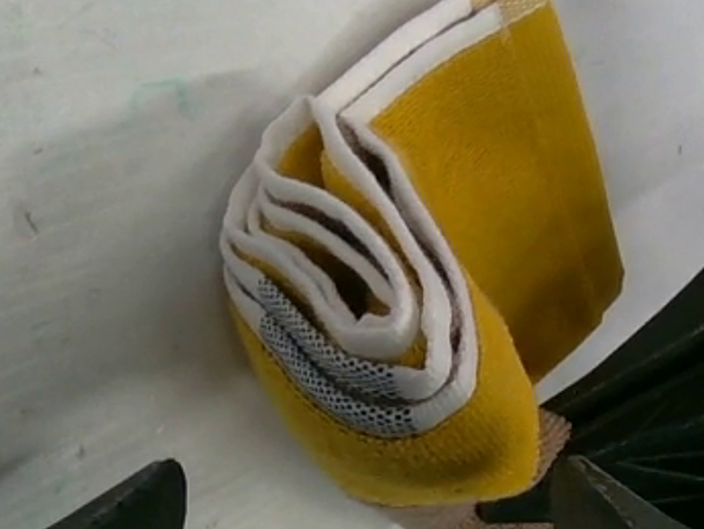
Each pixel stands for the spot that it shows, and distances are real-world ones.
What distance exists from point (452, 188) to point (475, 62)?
3.2 cm

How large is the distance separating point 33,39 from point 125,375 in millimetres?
68

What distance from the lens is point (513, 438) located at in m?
0.16

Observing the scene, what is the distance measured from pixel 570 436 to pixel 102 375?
11.1 centimetres

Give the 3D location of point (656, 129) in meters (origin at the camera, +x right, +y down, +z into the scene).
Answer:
(0.127, -0.056, 0.328)

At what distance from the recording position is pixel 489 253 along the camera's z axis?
22.3 cm

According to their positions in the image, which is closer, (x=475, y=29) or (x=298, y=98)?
(x=298, y=98)

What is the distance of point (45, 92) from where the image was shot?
150 millimetres

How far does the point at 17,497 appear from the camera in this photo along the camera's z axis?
6.25 inches

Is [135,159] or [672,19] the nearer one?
[135,159]

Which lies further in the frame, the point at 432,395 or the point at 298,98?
the point at 298,98

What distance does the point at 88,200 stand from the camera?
15.9 centimetres

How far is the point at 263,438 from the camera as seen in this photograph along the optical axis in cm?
20.3

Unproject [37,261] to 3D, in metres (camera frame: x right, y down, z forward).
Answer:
(-0.059, 0.000, 0.154)

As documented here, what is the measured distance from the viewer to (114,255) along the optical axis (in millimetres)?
165

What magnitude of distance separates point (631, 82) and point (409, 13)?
131mm

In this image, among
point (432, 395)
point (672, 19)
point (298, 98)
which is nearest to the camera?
point (432, 395)

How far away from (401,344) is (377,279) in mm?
14

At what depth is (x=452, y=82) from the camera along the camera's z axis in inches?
7.97

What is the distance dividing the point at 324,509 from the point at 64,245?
110 mm

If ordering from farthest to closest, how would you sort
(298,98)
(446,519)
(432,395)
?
1. (446,519)
2. (298,98)
3. (432,395)

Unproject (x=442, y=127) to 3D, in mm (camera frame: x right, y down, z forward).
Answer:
(23, -34, 203)

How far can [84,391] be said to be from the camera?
165 millimetres
